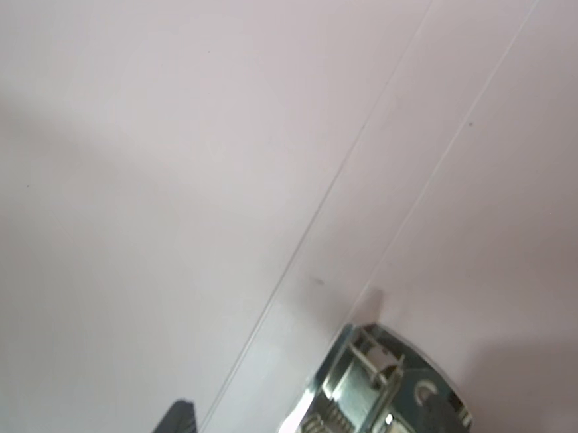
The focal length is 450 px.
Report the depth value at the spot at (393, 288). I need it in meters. About 0.113 m.
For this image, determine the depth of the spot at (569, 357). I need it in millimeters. The camera is 93 mm from the spot at (569, 357).
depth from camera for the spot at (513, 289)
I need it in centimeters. It's roughly 9.8 cm from the lens.
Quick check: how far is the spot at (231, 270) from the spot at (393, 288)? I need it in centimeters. Best guess: 5.1 cm.
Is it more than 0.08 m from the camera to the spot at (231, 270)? Yep
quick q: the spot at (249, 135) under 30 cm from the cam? Yep
